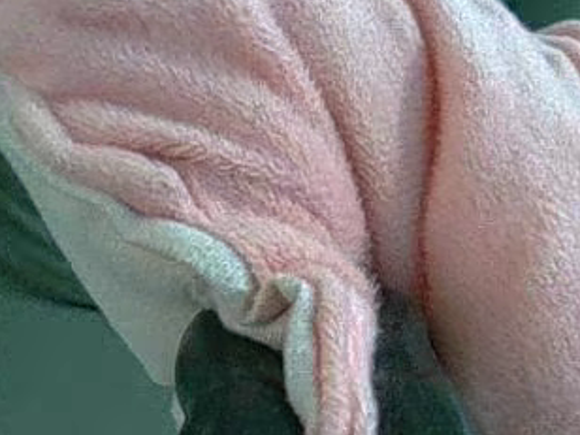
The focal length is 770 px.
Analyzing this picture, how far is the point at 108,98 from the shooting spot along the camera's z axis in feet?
0.31

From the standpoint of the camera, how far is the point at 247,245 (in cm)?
8.1

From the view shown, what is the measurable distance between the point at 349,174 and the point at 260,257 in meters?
0.02

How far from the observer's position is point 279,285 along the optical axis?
0.252ft

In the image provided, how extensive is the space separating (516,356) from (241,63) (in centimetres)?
4.7

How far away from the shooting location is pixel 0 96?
0.10 m

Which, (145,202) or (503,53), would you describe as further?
(503,53)

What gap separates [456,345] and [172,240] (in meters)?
0.04

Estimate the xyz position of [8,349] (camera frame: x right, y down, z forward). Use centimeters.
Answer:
(-21.1, 9.9, 55.9)

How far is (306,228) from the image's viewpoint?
0.284 ft

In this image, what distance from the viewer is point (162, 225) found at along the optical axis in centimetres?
8.3

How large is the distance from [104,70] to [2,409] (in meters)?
0.48

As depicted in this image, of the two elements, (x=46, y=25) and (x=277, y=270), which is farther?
(x=46, y=25)

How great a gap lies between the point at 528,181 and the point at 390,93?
0.02 meters

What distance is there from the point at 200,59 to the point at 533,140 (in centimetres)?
4.3

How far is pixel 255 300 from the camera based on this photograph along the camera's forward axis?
77 mm

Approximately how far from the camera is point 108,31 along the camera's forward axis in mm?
96

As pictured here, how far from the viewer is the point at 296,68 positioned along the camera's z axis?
0.09 meters

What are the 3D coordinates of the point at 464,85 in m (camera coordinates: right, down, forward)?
(0.022, -0.017, 0.101)

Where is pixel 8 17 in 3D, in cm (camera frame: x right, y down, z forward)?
(-3.7, -2.6, 10.3)
